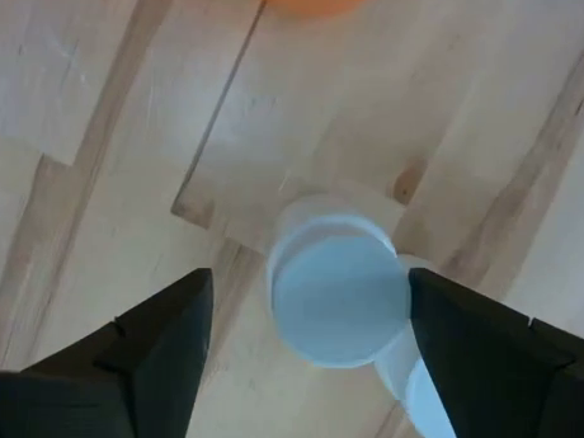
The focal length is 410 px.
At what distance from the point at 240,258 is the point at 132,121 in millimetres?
71

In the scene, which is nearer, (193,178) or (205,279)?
(205,279)

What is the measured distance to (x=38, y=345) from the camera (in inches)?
7.03

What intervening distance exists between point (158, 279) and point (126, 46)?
0.314ft

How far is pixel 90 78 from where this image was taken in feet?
0.533

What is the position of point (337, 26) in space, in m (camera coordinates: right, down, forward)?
(0.018, -0.076, 0.163)

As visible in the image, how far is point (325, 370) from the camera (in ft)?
0.605

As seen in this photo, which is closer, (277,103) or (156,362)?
(156,362)

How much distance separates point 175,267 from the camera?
0.574 feet

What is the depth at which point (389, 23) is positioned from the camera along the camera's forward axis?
0.163m

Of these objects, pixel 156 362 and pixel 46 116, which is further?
pixel 46 116

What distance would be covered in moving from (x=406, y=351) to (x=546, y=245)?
0.102 meters

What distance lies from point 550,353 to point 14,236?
19.1 centimetres

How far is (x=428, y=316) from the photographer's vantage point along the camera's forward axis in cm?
9.5

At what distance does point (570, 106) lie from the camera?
17.1 centimetres

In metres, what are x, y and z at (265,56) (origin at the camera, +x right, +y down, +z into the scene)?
(-0.010, -0.064, 0.163)

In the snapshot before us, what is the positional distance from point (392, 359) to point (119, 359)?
8.4cm

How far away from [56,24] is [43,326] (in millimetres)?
126

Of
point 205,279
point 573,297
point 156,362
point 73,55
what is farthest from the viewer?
point 573,297

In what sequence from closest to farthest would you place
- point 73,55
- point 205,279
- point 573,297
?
point 205,279
point 73,55
point 573,297

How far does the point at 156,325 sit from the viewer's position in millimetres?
73

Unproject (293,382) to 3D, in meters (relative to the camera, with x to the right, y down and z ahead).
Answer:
(0.001, 0.073, 0.185)

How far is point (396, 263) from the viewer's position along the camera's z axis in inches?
4.11
